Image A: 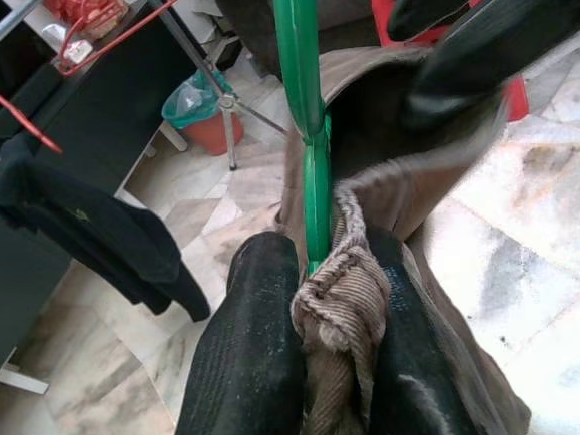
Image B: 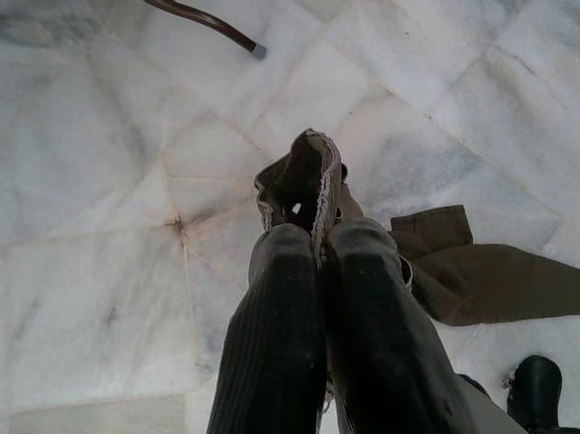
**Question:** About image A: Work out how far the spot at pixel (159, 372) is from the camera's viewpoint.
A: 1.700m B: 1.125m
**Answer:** B

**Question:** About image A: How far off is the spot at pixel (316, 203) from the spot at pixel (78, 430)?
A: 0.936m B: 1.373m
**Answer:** B

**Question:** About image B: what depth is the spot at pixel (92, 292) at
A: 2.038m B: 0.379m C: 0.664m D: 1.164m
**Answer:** C

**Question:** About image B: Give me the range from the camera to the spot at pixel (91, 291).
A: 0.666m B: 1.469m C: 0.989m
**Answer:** A

